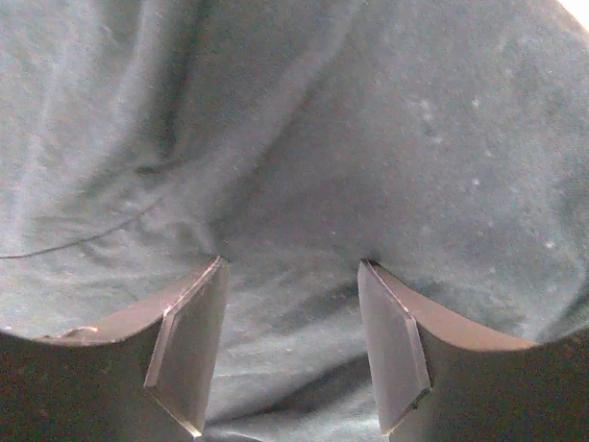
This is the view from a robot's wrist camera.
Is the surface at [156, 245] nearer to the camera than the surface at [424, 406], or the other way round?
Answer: surface at [424, 406]
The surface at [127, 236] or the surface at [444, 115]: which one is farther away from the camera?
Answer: surface at [127, 236]
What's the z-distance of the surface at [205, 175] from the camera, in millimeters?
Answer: 141
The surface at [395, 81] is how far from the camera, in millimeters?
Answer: 122
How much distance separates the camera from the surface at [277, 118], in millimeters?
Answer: 131
